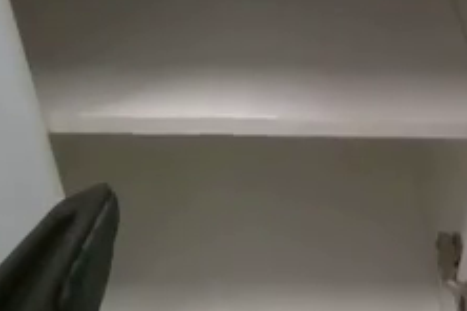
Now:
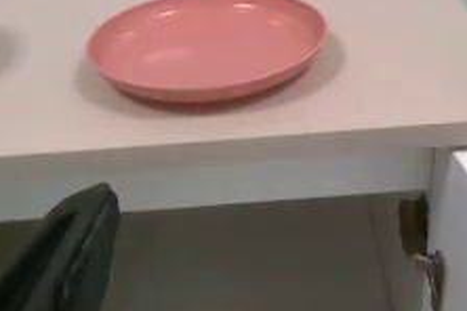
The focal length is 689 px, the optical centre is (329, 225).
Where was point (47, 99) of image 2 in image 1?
out of view
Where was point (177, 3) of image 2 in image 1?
out of view
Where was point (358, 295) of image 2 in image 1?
[423, 18]
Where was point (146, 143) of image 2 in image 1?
out of view
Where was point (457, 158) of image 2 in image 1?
out of view
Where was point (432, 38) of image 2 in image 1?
out of view
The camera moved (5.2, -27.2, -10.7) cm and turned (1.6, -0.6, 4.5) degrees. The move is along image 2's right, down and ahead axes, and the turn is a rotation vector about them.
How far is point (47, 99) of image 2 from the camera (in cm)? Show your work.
In image 1: out of view, so can't triangulate
Estimated depth ≈ 45.8 cm
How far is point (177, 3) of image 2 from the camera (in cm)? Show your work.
In image 1: out of view, so can't triangulate
Estimated depth ≈ 53.7 cm
